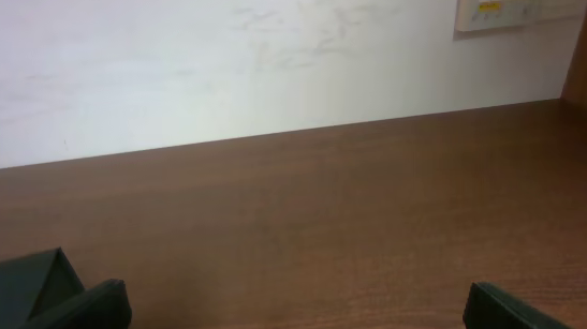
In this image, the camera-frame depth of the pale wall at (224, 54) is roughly 56.5 cm.
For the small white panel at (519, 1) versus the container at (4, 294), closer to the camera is the container.
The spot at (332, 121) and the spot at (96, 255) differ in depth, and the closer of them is the spot at (96, 255).
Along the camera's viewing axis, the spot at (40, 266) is 25.0 cm out.
